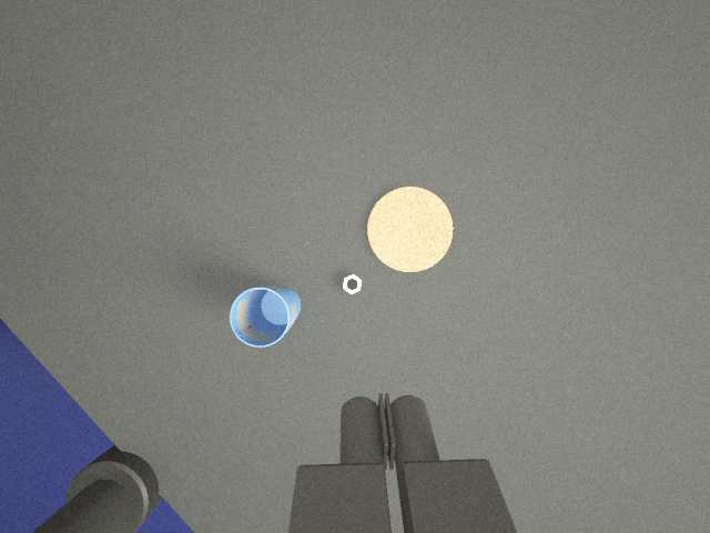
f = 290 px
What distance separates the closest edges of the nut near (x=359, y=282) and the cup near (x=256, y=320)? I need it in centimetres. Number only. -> 5.0
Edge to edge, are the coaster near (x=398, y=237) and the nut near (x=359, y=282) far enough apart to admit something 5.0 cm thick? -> no
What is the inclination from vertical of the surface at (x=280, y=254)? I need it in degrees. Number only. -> 90
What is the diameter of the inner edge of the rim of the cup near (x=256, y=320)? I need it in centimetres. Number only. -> 5.0
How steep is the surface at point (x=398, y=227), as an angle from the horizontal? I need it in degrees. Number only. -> 0
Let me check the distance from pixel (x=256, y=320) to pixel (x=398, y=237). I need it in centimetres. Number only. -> 17.7
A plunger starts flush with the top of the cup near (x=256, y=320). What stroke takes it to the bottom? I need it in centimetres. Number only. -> 7.0
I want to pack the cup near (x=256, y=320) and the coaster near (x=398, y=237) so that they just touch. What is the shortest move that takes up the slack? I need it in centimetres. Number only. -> 9.8
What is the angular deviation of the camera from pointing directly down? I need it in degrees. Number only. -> 1
